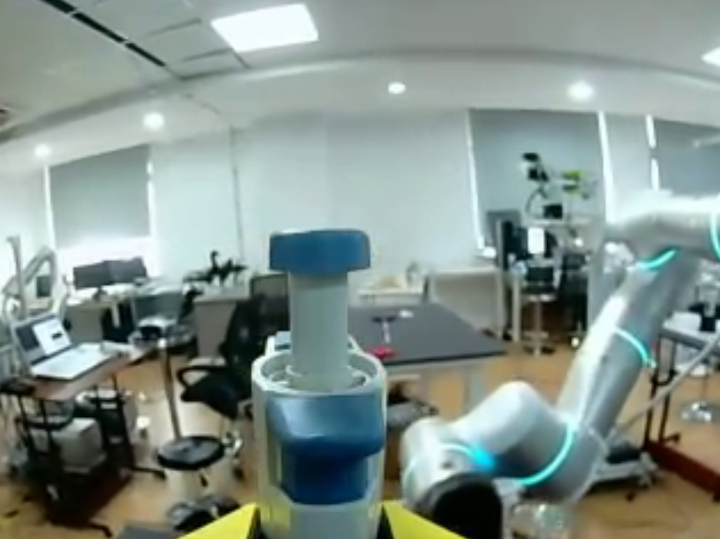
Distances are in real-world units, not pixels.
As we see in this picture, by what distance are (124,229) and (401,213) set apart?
320.4 cm

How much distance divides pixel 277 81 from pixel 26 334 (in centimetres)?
282.5

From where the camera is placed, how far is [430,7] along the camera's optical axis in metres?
2.76

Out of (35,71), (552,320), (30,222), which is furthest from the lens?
(30,222)

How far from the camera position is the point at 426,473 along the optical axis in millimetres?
527

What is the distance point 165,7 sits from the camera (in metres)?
2.32

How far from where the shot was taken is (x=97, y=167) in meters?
5.17

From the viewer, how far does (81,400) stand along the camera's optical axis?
105.42 inches

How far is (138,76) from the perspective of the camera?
10.940ft

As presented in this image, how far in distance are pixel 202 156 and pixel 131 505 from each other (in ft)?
13.37

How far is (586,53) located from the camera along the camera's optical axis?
343.7cm

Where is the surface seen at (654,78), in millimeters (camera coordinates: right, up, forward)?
(2657, 1784, 3553)

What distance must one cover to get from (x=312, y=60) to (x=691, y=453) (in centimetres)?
374.9

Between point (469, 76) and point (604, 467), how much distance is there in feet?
10.74

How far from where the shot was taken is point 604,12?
2.61m

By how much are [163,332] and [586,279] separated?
401.9cm

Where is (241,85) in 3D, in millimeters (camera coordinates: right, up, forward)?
(-958, 1566, 3793)

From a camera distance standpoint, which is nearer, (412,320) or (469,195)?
(412,320)

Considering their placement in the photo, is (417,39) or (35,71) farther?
(417,39)

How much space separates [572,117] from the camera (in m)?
5.19

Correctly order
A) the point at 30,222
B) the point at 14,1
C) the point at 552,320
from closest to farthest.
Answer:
1. the point at 14,1
2. the point at 552,320
3. the point at 30,222

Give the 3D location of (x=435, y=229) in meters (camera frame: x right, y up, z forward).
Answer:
(0.826, 0.443, 5.278)

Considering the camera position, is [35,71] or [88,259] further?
[88,259]
